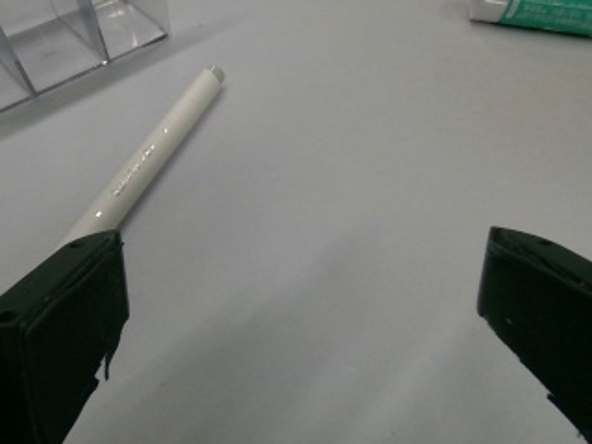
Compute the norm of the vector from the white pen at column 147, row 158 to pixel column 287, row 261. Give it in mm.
Approximately 73 mm.
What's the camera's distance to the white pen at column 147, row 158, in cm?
That's 16 cm.
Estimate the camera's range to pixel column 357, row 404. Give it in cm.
13 cm from the camera.
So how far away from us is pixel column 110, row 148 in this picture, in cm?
17 cm from the camera.
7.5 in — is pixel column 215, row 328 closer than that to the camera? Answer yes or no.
Yes
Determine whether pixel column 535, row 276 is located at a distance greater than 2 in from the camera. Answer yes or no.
Yes
